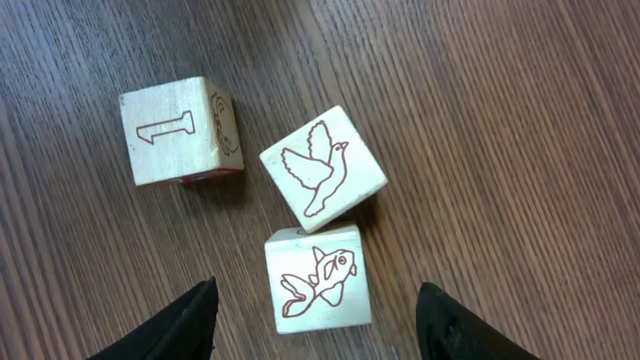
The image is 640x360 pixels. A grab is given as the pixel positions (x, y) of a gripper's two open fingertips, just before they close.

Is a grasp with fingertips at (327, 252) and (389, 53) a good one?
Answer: No

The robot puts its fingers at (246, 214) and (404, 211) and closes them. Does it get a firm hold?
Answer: Yes

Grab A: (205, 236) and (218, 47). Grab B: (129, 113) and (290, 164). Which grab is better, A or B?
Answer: A

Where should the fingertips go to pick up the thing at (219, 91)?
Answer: [[109, 177], [288, 100]]

